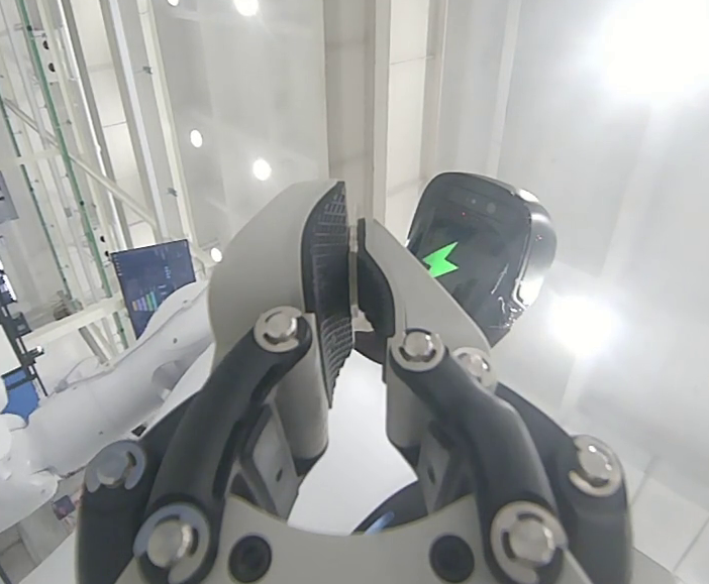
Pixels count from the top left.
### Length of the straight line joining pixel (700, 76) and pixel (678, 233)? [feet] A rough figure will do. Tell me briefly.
roughly 4 ft

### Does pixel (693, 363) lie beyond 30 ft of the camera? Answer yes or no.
No

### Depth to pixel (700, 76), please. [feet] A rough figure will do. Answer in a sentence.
It's about 10 ft away.

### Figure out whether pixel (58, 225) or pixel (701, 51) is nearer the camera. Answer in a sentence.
Pretty sure it's pixel (701, 51).

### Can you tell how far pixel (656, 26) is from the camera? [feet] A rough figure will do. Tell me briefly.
Looks like 10 ft.

